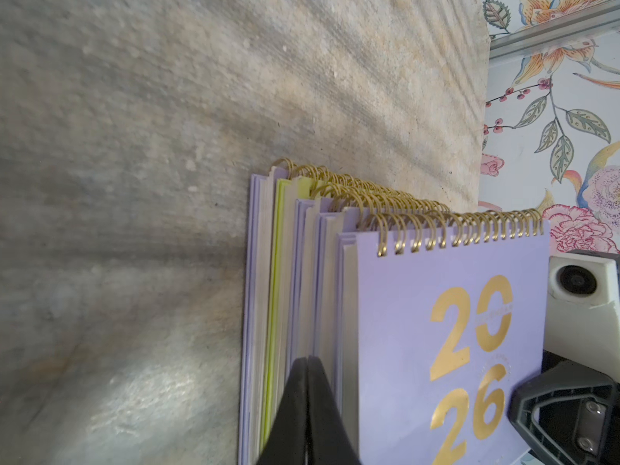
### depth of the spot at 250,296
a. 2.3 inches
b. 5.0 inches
b. 5.0 inches

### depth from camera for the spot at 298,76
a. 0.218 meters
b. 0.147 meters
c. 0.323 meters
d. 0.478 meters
b. 0.147 meters

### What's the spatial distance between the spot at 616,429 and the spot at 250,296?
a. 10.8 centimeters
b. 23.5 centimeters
b. 23.5 centimeters

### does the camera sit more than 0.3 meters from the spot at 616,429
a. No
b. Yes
a. No

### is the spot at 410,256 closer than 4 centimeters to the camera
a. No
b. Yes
a. No

